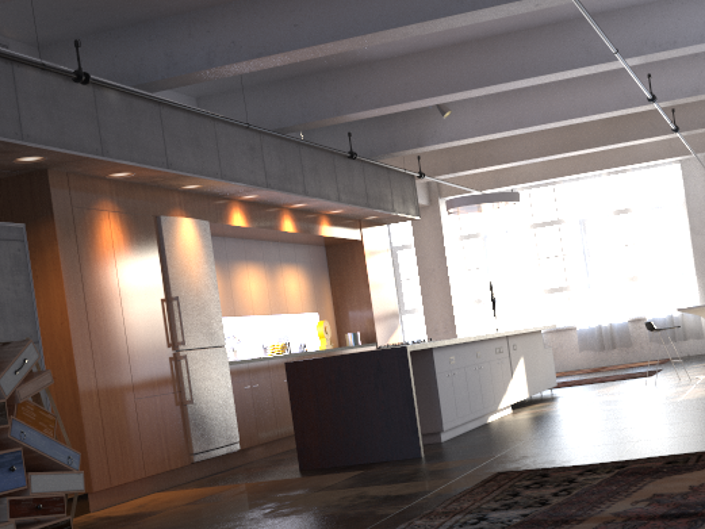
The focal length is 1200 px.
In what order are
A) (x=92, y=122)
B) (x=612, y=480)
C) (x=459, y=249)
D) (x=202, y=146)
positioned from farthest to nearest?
(x=459, y=249), (x=202, y=146), (x=92, y=122), (x=612, y=480)

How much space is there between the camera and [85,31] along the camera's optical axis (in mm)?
10517

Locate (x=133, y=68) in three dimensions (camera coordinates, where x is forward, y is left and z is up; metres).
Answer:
(10.48, 1.85, 1.65)

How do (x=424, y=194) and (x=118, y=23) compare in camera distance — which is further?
(x=424, y=194)

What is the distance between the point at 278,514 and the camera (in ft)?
25.2

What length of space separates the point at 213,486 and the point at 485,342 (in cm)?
406

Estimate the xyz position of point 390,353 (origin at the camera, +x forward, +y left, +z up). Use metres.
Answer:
(10.22, -0.33, -0.76)

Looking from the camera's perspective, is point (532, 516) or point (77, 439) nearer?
point (532, 516)

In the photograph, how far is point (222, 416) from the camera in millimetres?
11530

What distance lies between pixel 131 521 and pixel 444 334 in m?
13.3

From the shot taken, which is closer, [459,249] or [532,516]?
[532,516]

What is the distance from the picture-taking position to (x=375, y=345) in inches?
631

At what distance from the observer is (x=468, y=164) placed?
18.4 meters

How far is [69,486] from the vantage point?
712 centimetres

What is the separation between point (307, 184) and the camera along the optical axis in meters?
13.3

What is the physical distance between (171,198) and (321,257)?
4963mm

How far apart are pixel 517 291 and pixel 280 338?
9516mm

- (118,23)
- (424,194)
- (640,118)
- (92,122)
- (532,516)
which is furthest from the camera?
(424,194)

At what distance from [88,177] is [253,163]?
2.28 meters

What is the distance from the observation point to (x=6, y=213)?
32.0 feet

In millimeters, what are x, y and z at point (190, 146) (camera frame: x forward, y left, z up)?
(10880, 1432, 1035)

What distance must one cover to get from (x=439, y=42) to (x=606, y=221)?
11.6 metres

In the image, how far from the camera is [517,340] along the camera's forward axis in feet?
47.9
